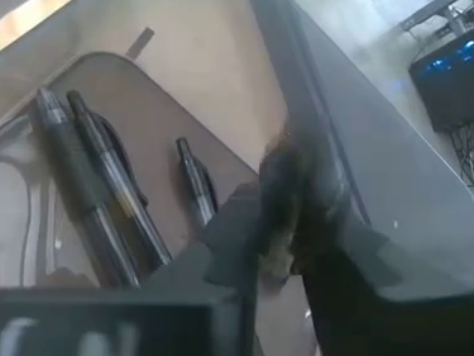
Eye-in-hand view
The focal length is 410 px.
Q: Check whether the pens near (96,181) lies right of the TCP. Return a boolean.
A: false
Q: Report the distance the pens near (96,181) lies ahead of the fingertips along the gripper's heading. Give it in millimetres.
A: about 50 millimetres
